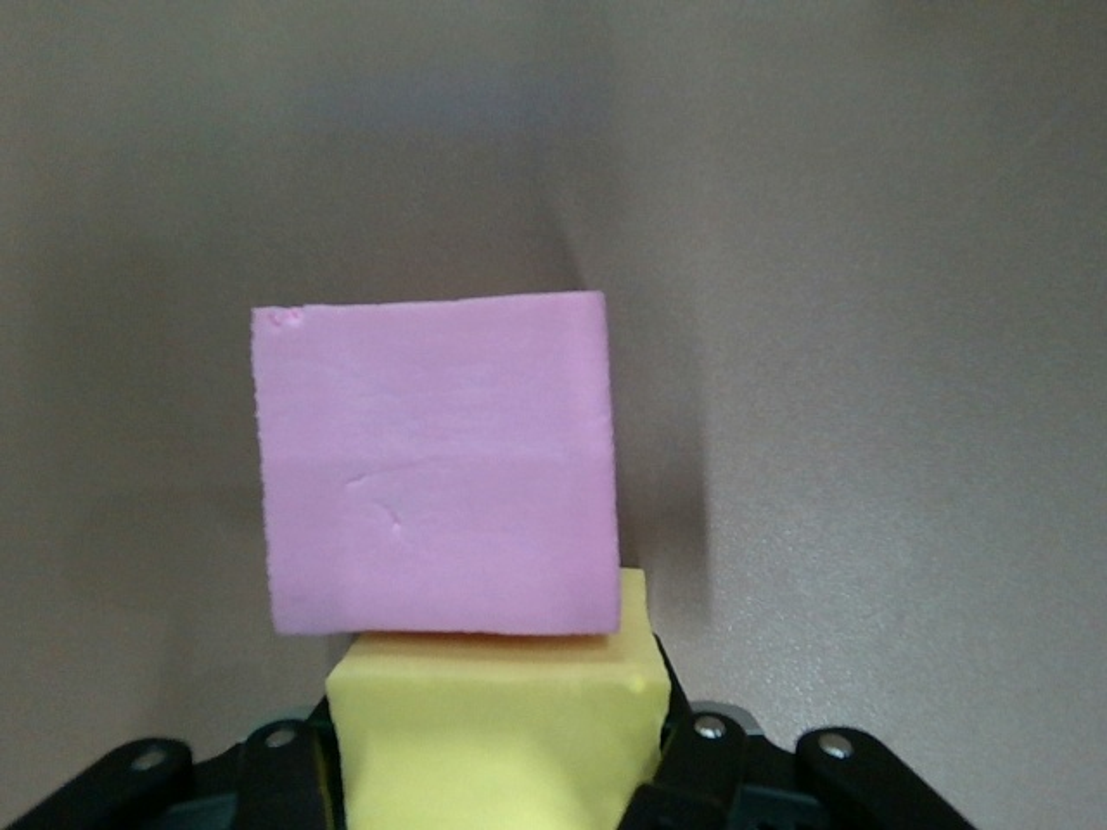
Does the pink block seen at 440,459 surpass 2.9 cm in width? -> yes
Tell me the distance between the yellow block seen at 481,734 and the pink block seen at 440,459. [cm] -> 5
